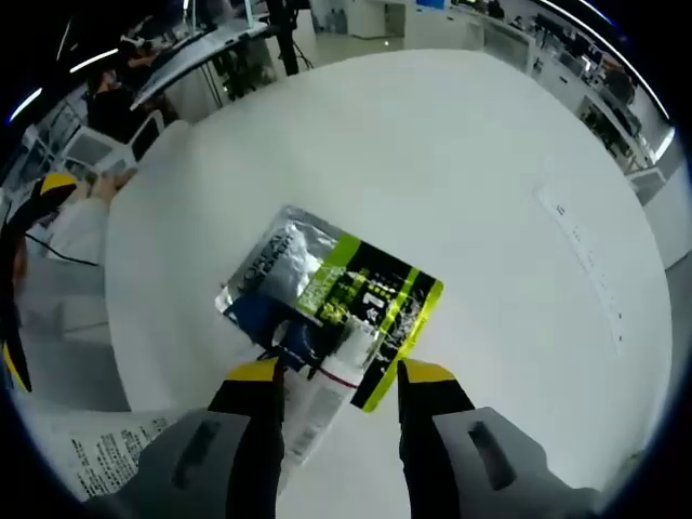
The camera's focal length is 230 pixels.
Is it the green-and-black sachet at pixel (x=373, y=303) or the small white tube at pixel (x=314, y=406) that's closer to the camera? the small white tube
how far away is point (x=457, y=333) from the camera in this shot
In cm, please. 16.0 cm
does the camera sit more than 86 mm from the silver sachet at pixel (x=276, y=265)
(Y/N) Y
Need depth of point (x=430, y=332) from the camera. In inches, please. 6.4 in
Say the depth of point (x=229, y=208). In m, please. 0.221 m
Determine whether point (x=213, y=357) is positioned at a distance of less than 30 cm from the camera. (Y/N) Y
